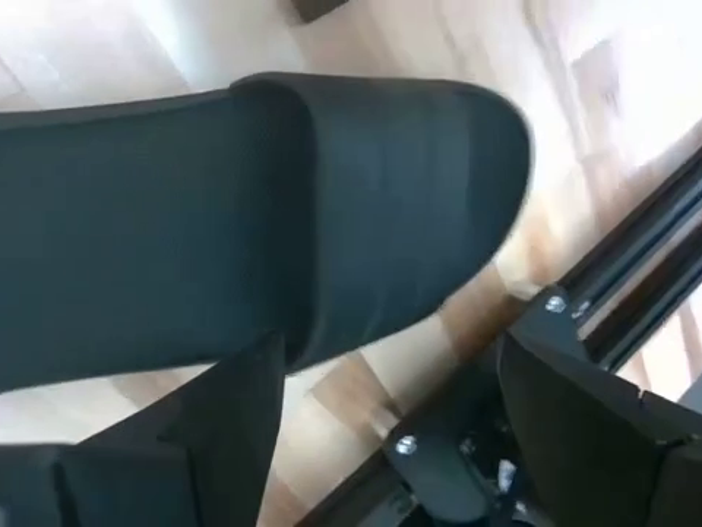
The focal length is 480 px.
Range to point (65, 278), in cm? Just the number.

13.5

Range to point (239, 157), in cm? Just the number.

14.9

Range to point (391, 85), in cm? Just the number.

15.8

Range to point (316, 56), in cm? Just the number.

18.5

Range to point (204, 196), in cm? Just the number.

14.8

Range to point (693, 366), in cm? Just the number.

39.2

